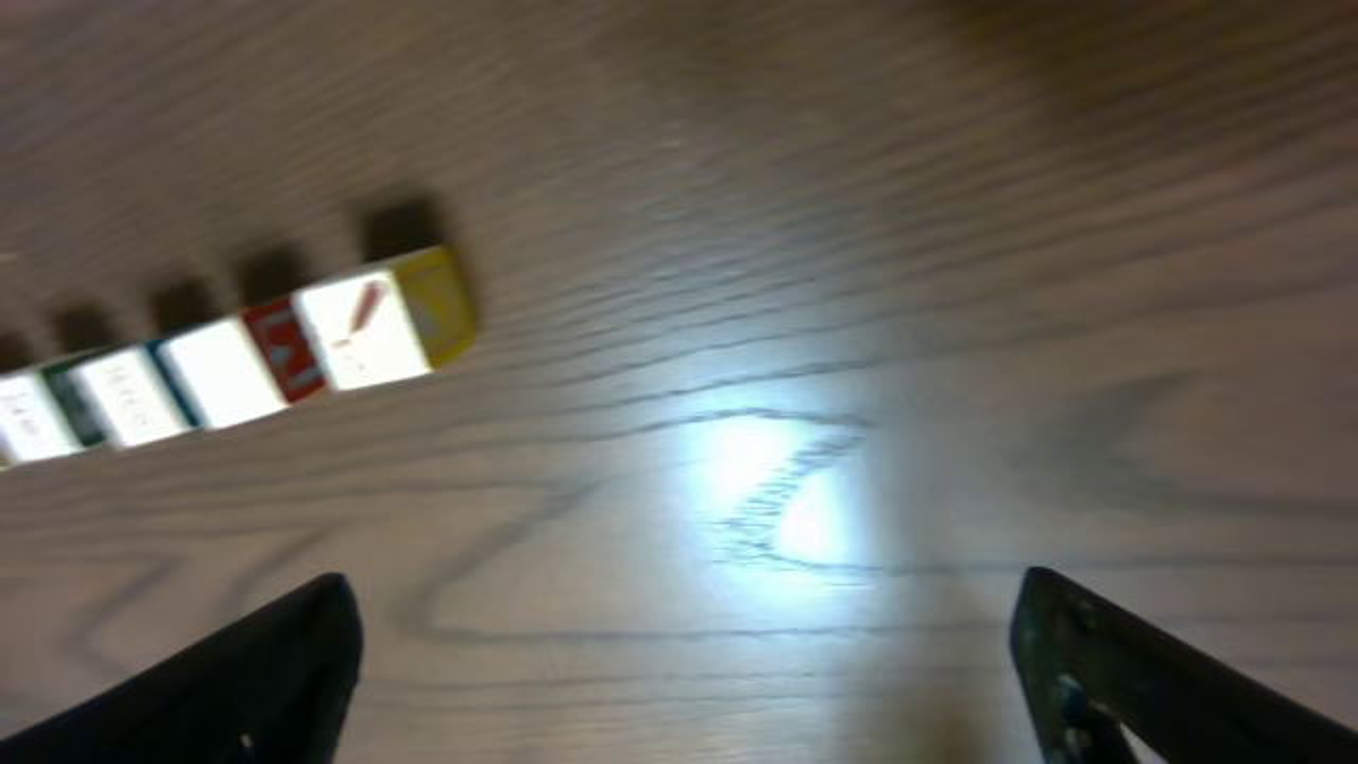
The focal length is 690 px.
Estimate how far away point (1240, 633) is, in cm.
18.7
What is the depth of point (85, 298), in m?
0.24
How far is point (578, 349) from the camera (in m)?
0.20
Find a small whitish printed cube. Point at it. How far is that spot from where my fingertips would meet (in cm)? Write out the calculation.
Where the fingertips would meet: pixel (671, 632), depth ≈ 9.5 cm
Small whitish printed cube: pixel (389, 321), depth ≈ 17.9 cm
Ahead = object depth − fingertip depth = 17.9 − 9.5 = 8.4 cm
Right of the fingertips ≈ -7.4 cm
Down from the fingertips ≈ -5.0 cm
Straight-line distance = √(ahead² + right² + down²) = √(8.4² + (-7.4)² + (-5.0)²) = 12.3 cm
